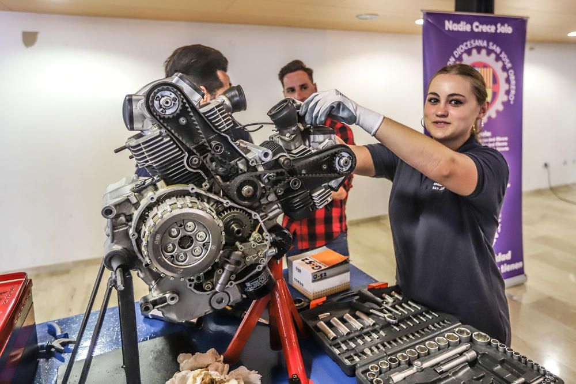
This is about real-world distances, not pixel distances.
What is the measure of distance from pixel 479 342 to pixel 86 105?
385 centimetres

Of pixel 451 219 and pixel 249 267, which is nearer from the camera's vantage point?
pixel 249 267

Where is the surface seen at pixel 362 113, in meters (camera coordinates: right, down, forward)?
(0.23, -0.24, 1.22)

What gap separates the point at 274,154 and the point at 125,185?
1.41ft

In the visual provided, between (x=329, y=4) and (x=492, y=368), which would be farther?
(x=329, y=4)

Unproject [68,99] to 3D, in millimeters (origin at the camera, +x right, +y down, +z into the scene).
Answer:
(-2067, -872, 3740)

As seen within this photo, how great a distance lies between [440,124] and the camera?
1.41m

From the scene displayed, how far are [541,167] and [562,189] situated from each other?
56 cm

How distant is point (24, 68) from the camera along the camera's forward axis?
11.7 ft

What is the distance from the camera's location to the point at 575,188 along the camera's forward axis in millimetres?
6738

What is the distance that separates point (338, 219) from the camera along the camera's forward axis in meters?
2.42

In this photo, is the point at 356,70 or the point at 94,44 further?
the point at 356,70

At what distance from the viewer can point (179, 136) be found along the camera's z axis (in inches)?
39.3

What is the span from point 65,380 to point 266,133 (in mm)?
3613

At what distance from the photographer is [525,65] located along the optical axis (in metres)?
6.21

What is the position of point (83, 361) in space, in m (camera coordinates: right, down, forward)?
(-0.65, 0.54, 1.27)

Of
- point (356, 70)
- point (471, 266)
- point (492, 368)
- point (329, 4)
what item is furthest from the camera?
point (356, 70)

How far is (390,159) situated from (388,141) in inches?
15.9

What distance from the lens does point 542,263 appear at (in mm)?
3809

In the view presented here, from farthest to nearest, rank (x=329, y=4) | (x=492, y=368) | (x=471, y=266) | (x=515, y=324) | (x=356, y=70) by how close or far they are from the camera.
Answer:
1. (x=356, y=70)
2. (x=329, y=4)
3. (x=515, y=324)
4. (x=471, y=266)
5. (x=492, y=368)

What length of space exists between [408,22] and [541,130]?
3704mm

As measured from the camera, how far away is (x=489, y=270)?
1.40 meters

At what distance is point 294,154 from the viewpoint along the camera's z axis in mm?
1121
